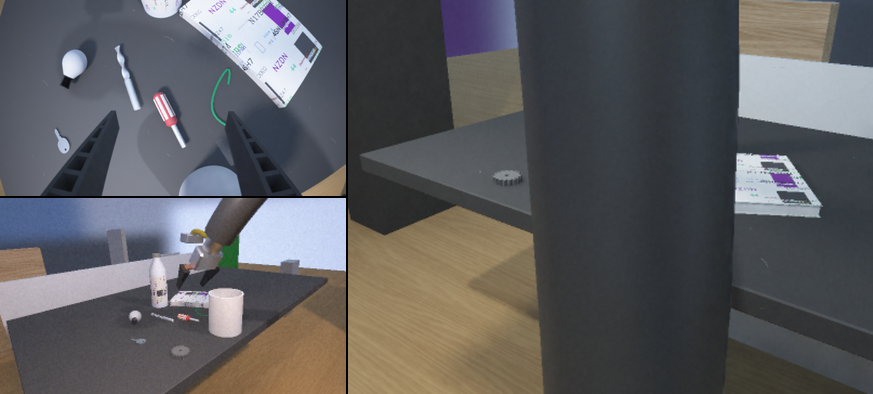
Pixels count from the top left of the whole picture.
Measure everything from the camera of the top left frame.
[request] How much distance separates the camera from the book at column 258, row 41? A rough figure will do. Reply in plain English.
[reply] Seen from the camera, the book at column 258, row 41 lies at a depth of 22 cm.
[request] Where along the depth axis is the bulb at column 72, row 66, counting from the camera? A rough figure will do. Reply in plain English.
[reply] In this image, the depth of the bulb at column 72, row 66 is roughly 22 cm.
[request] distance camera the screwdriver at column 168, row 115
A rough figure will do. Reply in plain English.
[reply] The depth of the screwdriver at column 168, row 115 is 22 cm.
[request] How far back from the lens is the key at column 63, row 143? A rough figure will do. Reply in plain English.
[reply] The distance between the lens and the key at column 63, row 143 is 23 cm.
